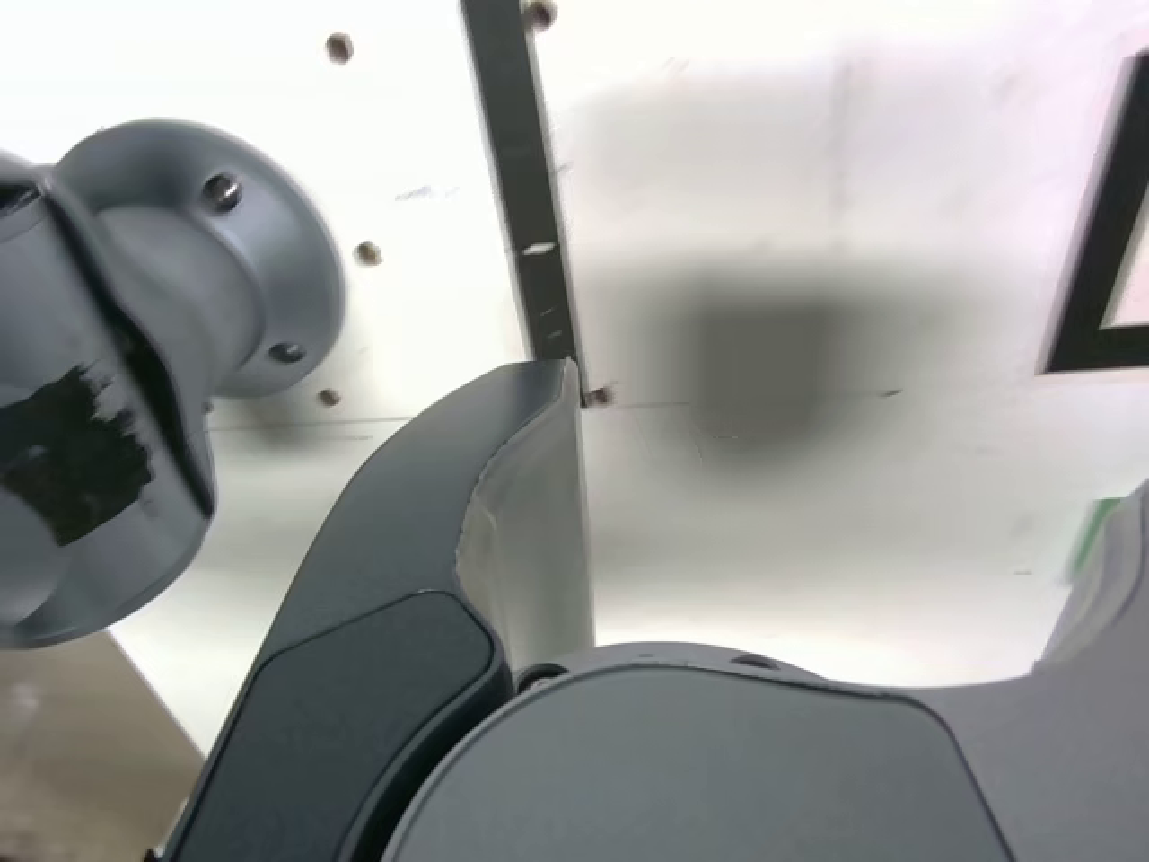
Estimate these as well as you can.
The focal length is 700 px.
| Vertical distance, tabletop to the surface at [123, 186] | 2.0 centimeters |
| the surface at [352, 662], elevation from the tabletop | 19.7 centimeters |
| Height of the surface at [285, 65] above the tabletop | 0.0 centimeters |
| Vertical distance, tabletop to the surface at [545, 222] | 0.0 centimeters |
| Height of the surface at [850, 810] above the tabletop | 21.2 centimeters |
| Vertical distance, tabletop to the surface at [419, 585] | 18.8 centimeters |
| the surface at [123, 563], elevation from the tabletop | 11.4 centimeters |
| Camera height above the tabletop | 23.8 centimeters |
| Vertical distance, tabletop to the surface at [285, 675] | 19.9 centimeters |
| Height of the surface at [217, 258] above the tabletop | 3.0 centimeters |
